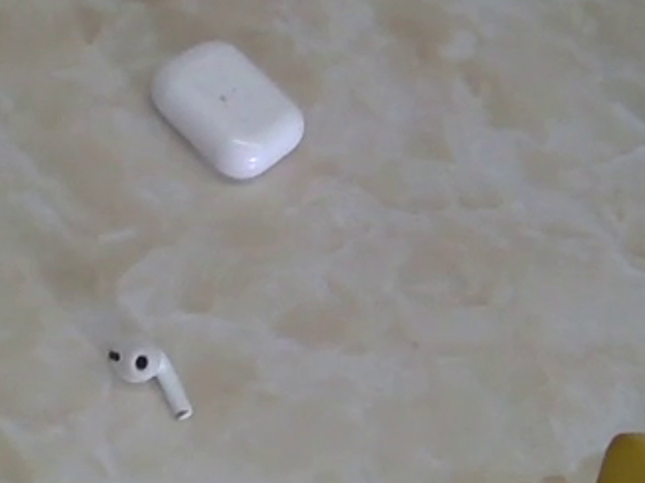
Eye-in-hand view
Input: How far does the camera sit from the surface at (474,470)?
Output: 0.280m.
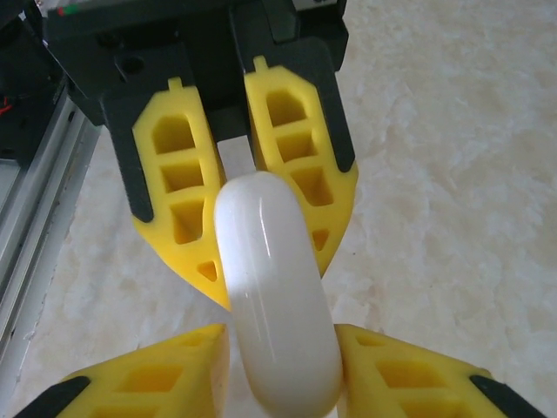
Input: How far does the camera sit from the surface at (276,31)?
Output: 0.098m.
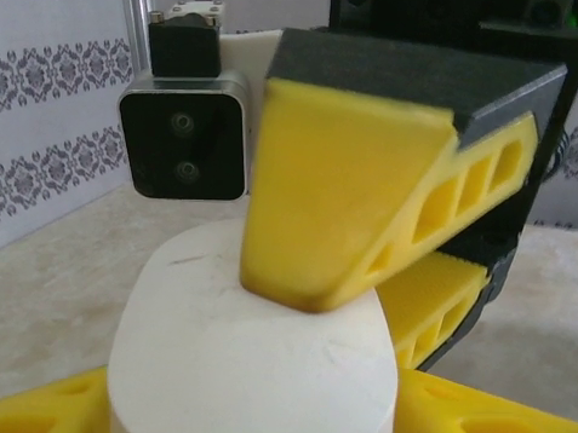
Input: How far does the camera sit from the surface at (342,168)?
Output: 0.076m.
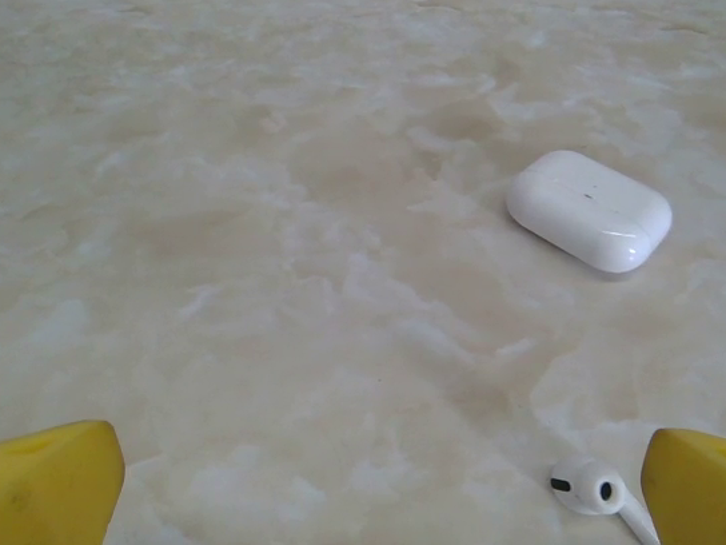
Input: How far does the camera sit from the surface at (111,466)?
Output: 0.090m.
